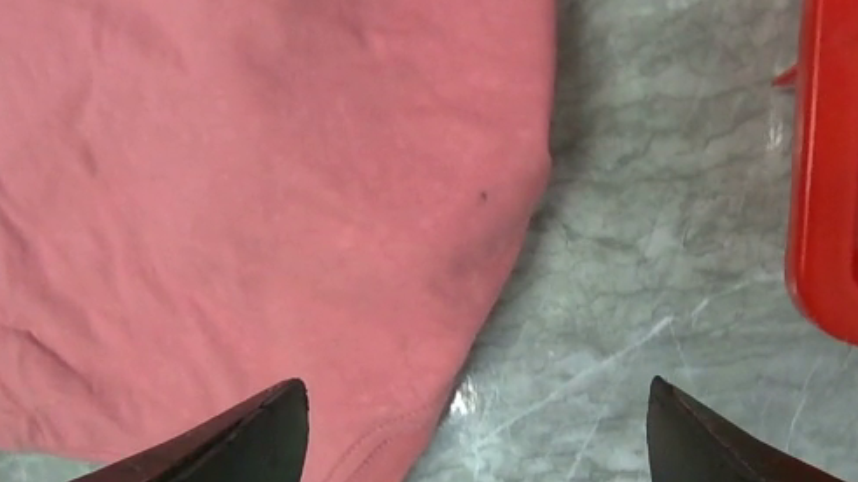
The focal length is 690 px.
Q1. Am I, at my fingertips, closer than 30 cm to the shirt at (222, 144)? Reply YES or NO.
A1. YES

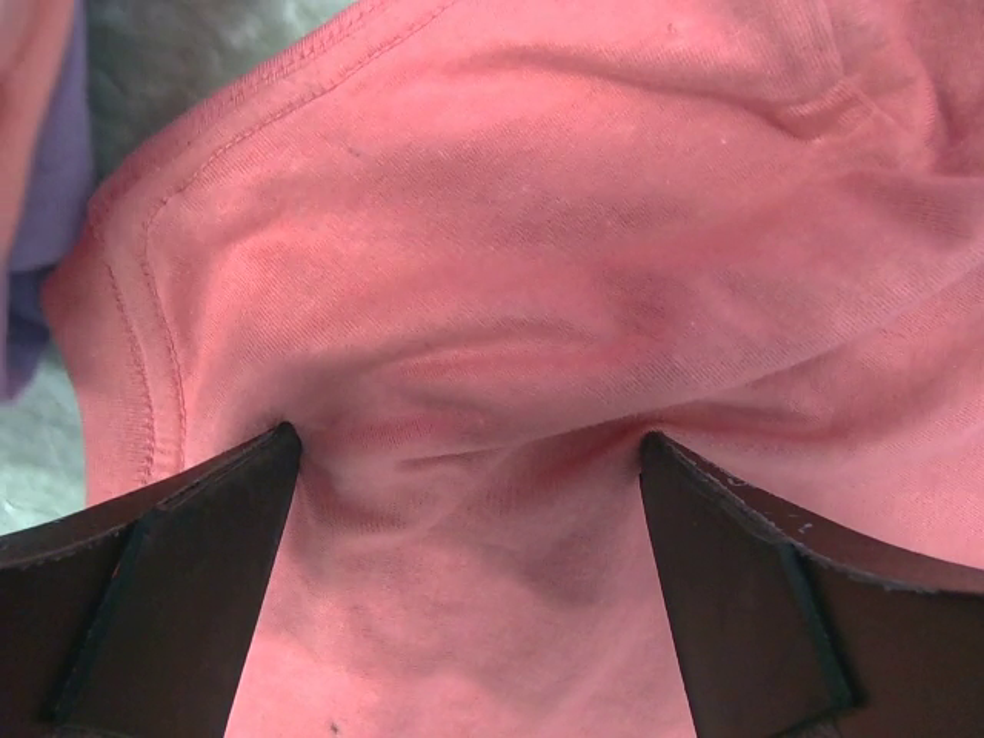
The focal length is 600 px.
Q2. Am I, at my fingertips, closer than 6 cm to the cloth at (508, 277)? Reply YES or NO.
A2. YES

